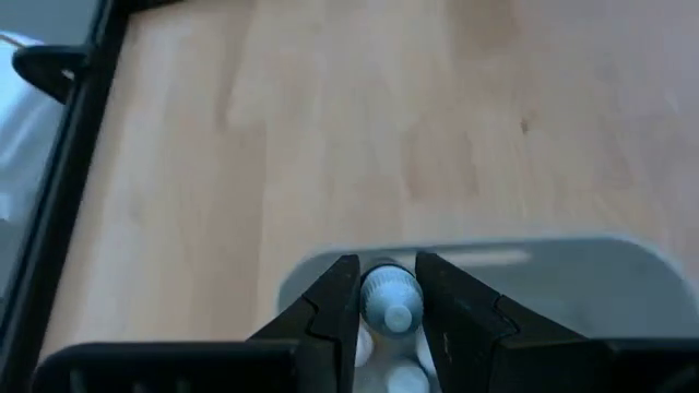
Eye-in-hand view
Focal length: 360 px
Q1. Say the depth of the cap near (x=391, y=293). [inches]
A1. about 3.3 in

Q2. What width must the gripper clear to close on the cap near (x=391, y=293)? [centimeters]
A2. about 1.5 cm

